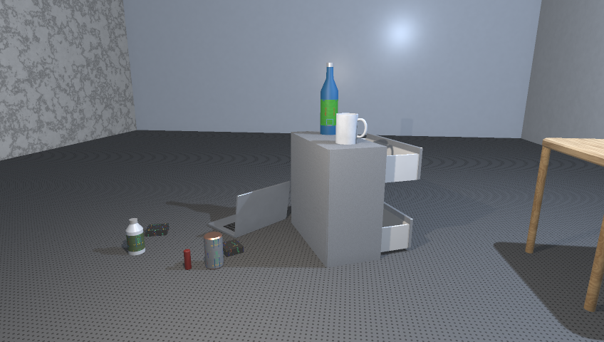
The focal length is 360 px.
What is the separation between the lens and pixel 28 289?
3.858ft

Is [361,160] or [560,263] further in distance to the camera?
[560,263]

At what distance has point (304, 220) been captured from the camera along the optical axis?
153.6 centimetres

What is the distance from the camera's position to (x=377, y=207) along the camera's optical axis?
1.327 metres

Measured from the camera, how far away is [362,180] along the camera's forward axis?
1282 mm

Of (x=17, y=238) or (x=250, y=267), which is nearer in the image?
(x=250, y=267)

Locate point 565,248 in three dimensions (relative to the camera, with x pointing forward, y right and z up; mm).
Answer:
(1483, 1085, -319)

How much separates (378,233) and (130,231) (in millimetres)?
950

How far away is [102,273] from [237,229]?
0.526 metres

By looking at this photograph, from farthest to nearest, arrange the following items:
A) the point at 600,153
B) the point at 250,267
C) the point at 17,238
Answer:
the point at 17,238 → the point at 250,267 → the point at 600,153

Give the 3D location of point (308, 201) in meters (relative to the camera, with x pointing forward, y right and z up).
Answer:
(1.461, 0.027, -0.123)

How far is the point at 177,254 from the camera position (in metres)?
1.417

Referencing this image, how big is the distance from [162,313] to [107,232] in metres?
0.741

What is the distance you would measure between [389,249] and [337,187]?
0.377m

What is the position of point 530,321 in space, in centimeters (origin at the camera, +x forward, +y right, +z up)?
(102.7, 65.4, -43.0)

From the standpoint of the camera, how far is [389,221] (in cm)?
154.8

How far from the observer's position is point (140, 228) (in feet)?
4.634

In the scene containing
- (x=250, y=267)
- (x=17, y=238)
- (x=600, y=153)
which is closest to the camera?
(x=600, y=153)

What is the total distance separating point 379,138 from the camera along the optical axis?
1.633 meters

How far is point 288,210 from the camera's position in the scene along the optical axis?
75.09 inches

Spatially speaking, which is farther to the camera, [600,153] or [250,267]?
[250,267]

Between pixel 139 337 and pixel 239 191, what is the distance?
1.320 metres

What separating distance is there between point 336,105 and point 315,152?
30.2cm
